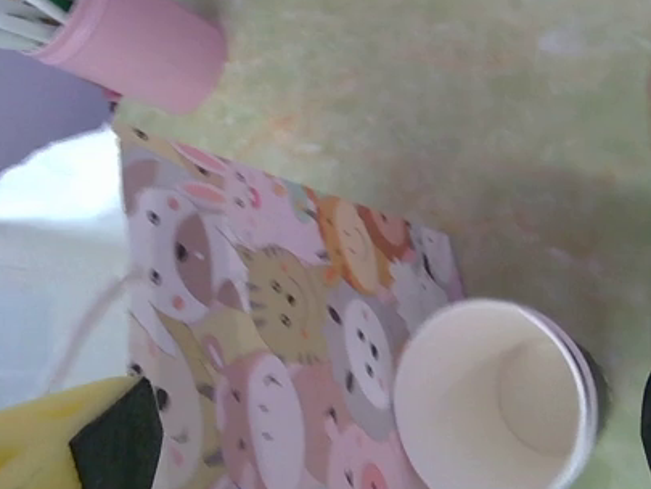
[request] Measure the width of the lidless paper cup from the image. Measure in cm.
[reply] 8.9 cm.
